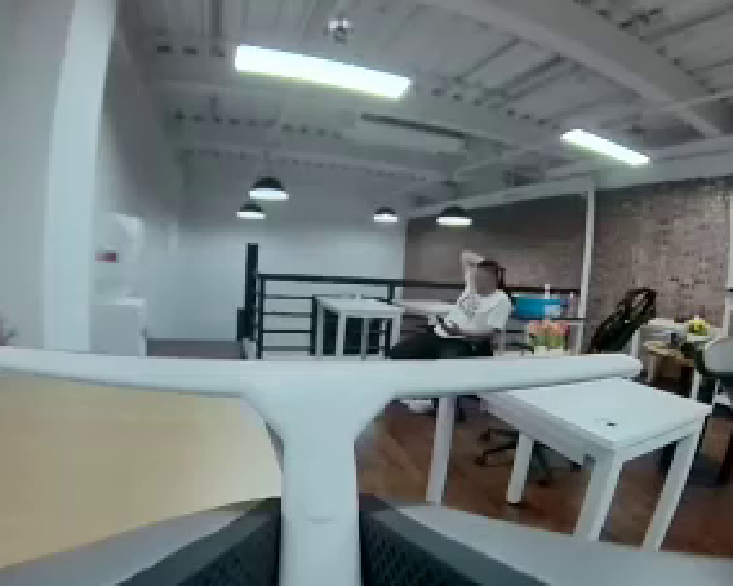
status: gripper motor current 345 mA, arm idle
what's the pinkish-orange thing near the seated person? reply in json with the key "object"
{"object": "flowers"}
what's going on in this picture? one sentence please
a person in a white t-shirt sits with an arm raised in a bright office-like room with white tables, a black railing and a brick wall, seen past a white t-shaped part of the gripper.
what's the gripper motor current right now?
it's 345 mA
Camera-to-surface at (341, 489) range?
4.0 inches.
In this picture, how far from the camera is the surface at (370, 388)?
4.4 inches.
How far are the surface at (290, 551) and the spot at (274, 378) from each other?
1.9 inches.
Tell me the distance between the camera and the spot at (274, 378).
4.3 inches.
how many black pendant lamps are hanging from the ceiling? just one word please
four
